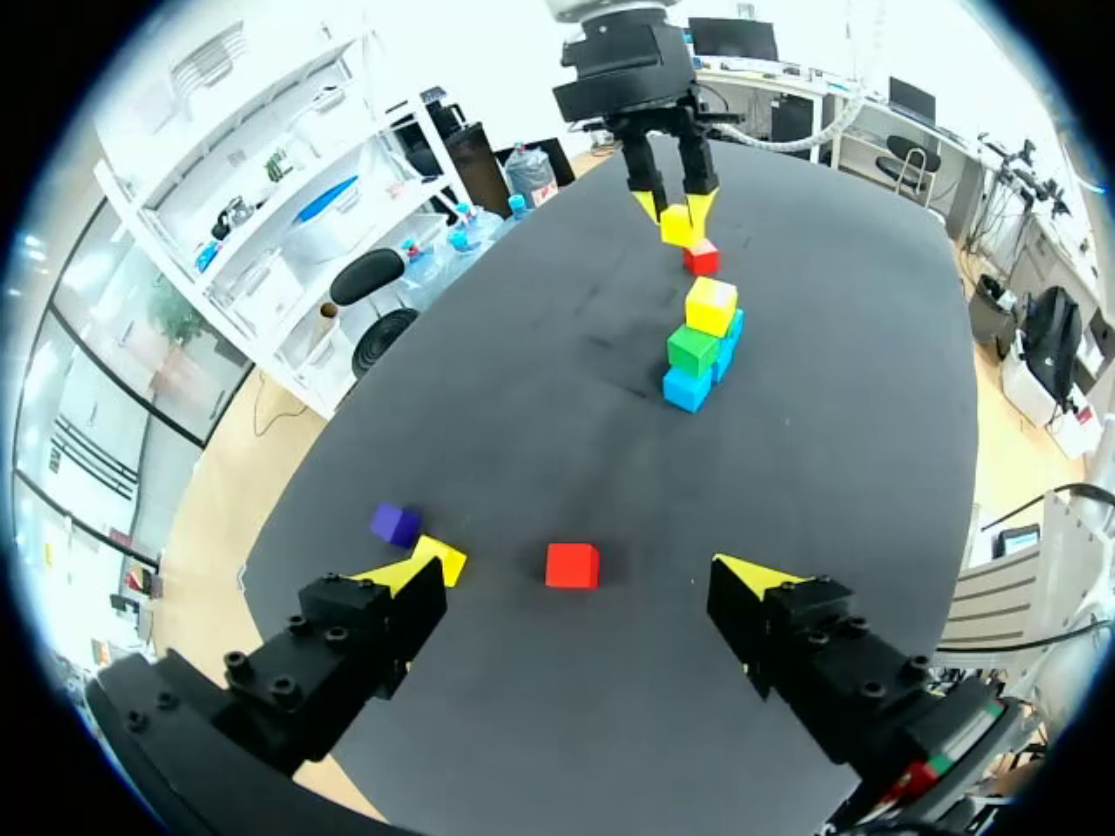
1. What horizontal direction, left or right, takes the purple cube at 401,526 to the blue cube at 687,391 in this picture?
right
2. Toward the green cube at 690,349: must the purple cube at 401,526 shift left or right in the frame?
right
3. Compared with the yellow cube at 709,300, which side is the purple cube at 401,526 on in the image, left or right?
left
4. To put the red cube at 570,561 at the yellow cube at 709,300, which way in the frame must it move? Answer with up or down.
up
